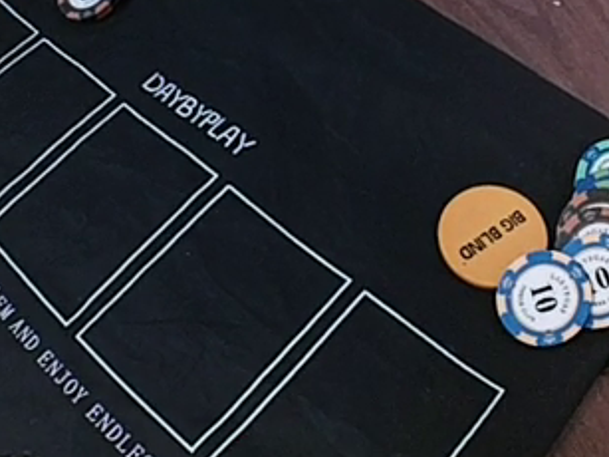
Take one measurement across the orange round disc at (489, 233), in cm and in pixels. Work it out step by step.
Actual size ≈ 3.7 cm
Edge pixels: (460, 195), (511, 261)
Size in the image = sqrt((511 - 460)^2 + (261 - 195)^2) = 83 px
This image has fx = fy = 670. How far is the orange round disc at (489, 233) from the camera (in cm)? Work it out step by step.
Distance = focal length * actual size / size in the image = 670 * 3.7 / 83 = 29.9 cm
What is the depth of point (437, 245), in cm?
28.2
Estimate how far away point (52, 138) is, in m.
0.32
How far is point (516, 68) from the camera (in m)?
0.34
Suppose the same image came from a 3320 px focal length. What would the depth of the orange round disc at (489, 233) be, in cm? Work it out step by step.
Distance = focal length * actual size / size in the image = 3320 * 3.7 / 83 = 148.0 cm
